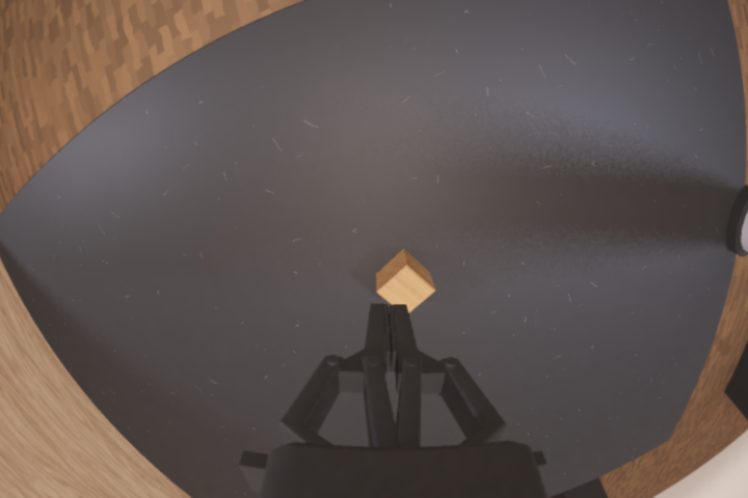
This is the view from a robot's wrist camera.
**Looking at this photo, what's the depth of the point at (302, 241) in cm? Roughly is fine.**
26 cm

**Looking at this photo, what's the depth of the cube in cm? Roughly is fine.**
24 cm

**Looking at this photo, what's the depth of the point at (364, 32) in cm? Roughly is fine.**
20 cm

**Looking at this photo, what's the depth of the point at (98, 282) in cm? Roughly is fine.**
28 cm

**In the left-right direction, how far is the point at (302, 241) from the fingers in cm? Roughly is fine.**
Left by 6 cm

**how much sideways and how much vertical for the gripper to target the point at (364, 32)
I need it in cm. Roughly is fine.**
Left by 1 cm, up by 15 cm

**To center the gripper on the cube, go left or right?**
Right

